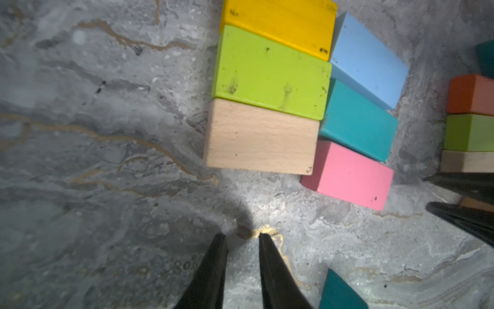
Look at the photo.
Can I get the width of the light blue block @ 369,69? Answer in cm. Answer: My estimate is 3.4 cm.
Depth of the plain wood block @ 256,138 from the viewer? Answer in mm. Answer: I'd estimate 86 mm.
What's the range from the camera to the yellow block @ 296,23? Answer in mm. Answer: Somewhere near 89 mm.
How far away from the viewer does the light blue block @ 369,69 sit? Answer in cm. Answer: 10.6 cm, roughly.
